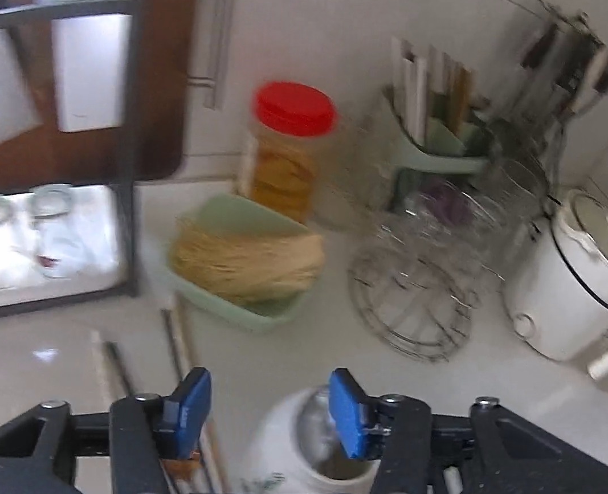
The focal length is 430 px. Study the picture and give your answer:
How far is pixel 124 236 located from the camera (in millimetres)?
364

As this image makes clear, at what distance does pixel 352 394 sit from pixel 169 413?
49 millimetres

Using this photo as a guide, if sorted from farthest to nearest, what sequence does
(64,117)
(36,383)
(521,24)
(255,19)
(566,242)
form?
(521,24)
(566,242)
(255,19)
(36,383)
(64,117)

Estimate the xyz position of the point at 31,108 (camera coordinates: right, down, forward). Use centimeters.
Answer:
(-19.4, -10.6, 25.4)

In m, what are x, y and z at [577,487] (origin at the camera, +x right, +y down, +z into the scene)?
(0.049, 0.040, 0.055)

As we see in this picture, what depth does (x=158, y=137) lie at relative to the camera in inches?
15.70

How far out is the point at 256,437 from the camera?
356 millimetres

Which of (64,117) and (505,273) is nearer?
(64,117)

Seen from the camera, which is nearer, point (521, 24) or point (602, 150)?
point (521, 24)

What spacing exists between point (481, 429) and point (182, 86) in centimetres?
39.0

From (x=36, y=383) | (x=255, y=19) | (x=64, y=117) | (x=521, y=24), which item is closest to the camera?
(x=64, y=117)

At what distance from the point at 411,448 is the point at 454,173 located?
52.6 cm

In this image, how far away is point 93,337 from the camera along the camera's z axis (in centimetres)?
36.9

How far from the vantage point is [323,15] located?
0.440 metres

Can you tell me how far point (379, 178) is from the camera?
49.4cm

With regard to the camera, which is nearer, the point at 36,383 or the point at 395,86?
the point at 36,383

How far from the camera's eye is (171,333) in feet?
1.319

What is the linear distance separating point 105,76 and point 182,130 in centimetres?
15.4

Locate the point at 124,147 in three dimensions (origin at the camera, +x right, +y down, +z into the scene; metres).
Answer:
(-0.130, -0.075, 0.290)

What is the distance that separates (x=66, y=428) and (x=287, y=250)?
1.094 feet

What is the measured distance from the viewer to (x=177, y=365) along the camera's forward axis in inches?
15.01

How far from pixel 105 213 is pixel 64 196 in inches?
3.70

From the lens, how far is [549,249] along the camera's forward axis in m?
0.495
